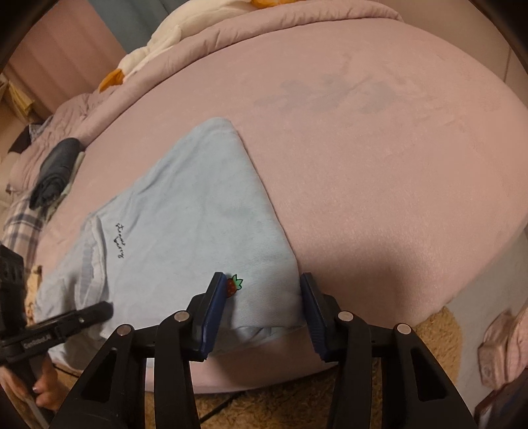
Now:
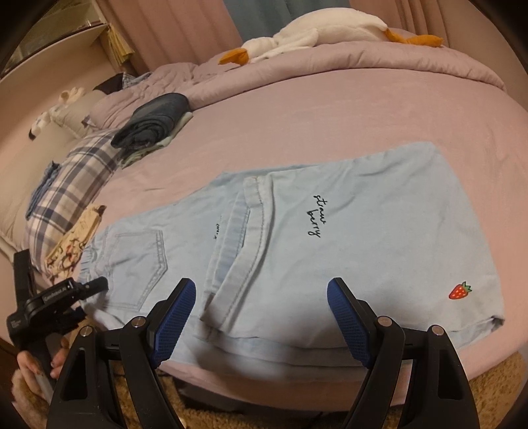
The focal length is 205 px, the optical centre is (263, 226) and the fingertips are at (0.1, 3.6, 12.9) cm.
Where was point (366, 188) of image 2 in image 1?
[146, 202]
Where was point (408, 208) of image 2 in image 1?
[176, 209]
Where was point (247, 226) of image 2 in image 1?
[92, 262]
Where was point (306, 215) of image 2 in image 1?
[114, 243]
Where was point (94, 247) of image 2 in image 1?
[38, 306]
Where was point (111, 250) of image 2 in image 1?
[45, 304]
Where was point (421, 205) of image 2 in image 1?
[187, 200]
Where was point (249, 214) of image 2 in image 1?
[93, 252]
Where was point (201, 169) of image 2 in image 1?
[82, 214]
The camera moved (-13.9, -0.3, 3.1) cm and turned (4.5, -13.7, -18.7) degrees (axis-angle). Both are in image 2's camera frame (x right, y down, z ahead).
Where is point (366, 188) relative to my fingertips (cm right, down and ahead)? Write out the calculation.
Same point in image 1: (146, 202)
Lens distortion: too large to triangulate
Depth by eye ≈ 15.1 cm
Right of the camera ≈ 8.4 cm
Down from the camera ≈ -3.2 cm
From the fingertips = (right, down, depth) - fingertips = (8.4, -3.2, 15.1) - (0.1, 3.6, 12.9) = (8.3, -6.8, 2.2) cm
Between the fingers? no
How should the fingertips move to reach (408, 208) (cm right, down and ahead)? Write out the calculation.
Same point in image 1: (176, 209)
Lens distortion: too large to triangulate
Depth by eye ≈ 12.9 cm
Right of the camera ≈ 11.2 cm
Down from the camera ≈ -1.4 cm
From the fingertips = (right, down, depth) - fingertips = (11.2, -1.4, 12.9) - (0.1, 3.6, 12.9) = (11.1, -5.0, 0.0) cm
Between the fingers? no
